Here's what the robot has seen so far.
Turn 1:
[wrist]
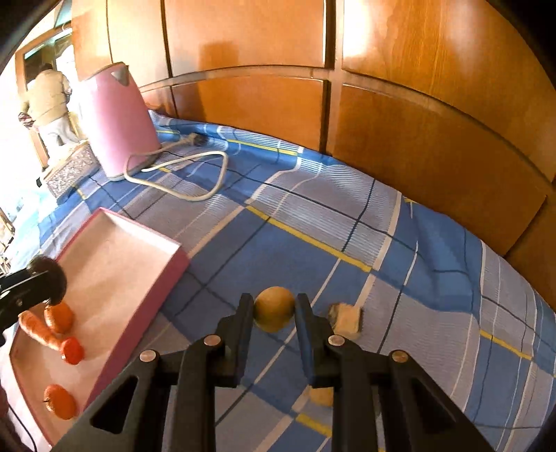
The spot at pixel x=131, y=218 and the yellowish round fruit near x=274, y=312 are 0.274 m apart.
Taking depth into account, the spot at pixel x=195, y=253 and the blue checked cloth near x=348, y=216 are 0.181 m apart.
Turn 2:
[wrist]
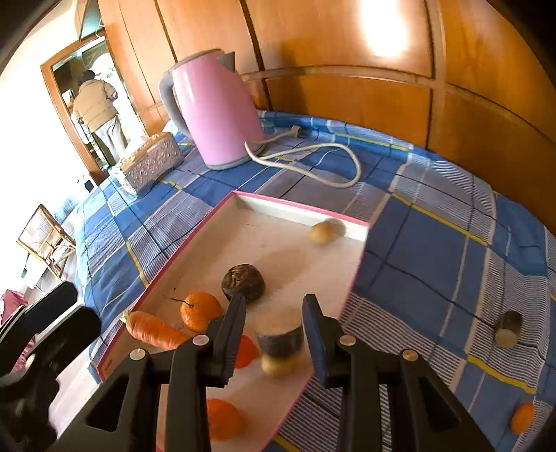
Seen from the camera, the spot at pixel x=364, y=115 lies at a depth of 0.338 m.
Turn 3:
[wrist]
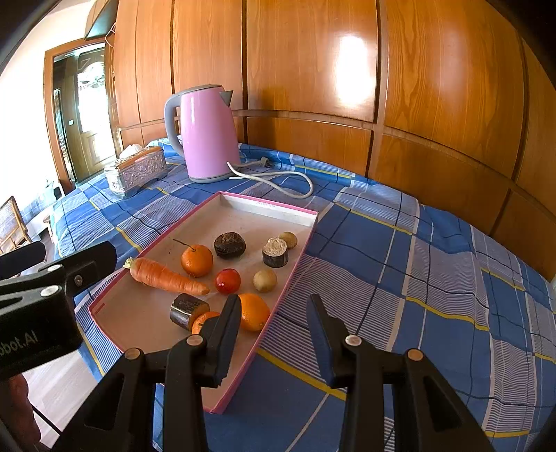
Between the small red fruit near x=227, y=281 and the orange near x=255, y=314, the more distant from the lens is the small red fruit.
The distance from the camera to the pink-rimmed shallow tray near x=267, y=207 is 0.357 m.
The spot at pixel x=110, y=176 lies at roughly 0.456 m from the camera.
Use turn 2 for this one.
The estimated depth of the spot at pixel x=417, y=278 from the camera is 0.189 m.
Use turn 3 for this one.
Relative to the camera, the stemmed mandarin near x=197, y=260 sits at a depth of 0.243 m.
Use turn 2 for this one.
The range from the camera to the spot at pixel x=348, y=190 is 0.288 m.
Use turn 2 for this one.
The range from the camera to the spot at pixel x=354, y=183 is 0.291 m.
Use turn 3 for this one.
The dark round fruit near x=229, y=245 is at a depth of 0.274 m.
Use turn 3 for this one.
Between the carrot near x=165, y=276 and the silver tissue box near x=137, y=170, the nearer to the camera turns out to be the carrot.
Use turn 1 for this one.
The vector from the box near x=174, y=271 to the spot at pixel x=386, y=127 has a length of 0.315 m.
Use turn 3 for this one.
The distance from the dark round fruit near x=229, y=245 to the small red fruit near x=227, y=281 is 0.061 m.
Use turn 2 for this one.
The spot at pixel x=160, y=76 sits 0.607 m from the camera.
